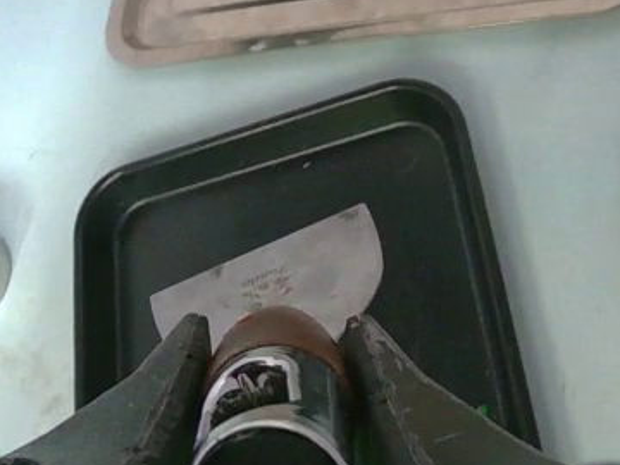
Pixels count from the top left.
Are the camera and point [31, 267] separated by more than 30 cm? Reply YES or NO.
YES.
